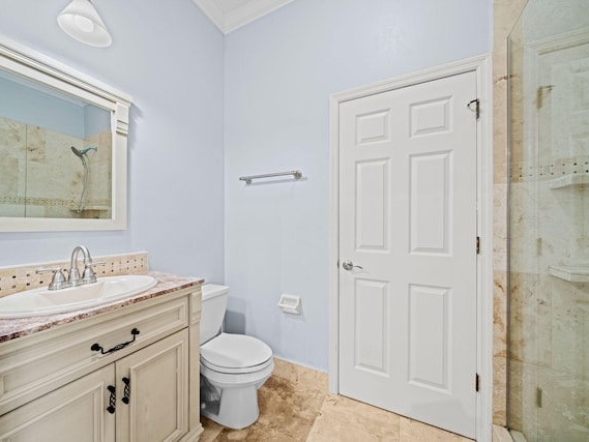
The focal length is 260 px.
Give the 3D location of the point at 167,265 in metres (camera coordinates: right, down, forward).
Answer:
(-0.84, 0.29, 1.68)

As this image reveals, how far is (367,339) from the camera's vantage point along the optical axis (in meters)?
1.64

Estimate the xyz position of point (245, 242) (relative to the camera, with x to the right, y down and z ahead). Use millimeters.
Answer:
(-397, 176, 2084)

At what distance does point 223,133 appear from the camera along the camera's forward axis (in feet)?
7.06

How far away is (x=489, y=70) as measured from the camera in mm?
1355

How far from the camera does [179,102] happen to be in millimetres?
1772

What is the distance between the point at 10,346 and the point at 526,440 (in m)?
2.10

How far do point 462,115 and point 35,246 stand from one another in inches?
85.0

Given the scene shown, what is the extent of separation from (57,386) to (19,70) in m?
1.24

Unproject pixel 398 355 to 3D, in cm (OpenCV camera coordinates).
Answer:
(61, 80, 155)

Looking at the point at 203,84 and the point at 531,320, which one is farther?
the point at 203,84

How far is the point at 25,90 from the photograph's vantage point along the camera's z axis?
1.08m

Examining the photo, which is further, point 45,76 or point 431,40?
point 431,40

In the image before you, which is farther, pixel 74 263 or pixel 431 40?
pixel 431 40

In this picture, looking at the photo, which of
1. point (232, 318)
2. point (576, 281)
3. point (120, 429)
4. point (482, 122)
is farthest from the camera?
point (232, 318)

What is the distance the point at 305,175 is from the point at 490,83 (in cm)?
111

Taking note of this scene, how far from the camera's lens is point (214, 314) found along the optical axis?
1.68m

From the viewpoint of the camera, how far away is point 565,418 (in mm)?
1158

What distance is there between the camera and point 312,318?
182 cm

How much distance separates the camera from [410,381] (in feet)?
5.00

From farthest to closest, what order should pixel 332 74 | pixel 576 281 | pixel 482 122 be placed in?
pixel 332 74 > pixel 482 122 > pixel 576 281

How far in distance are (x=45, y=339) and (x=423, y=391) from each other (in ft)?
5.78

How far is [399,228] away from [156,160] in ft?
5.09
